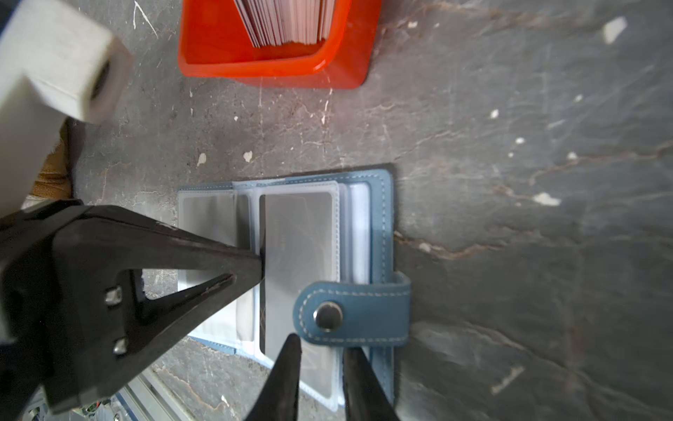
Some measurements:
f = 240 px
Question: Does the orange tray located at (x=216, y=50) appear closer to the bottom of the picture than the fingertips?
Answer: no

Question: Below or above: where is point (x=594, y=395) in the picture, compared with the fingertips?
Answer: below

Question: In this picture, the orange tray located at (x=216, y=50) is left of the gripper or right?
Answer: left

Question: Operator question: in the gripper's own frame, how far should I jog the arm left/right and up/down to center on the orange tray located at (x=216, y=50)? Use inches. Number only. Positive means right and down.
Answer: [-2.1, -4.0]

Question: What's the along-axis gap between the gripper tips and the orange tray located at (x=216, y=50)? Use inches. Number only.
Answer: 3.3

